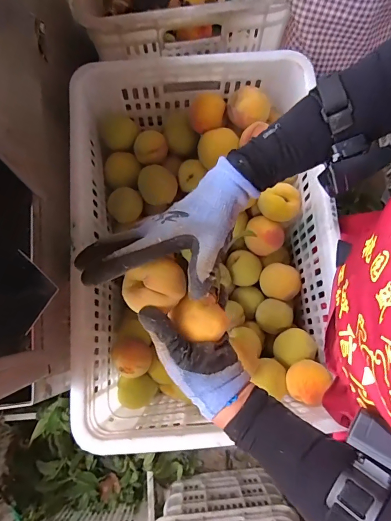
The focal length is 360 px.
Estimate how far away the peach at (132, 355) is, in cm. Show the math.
Edge pixels: (111, 357), (153, 357)
Real size ~ 6.6 cm
Size in the image = 153 - 111 = 42 px
Distance from the camera = focal length * real size / size in the image = 360 * 6.6 / 42 = 56.6 cm
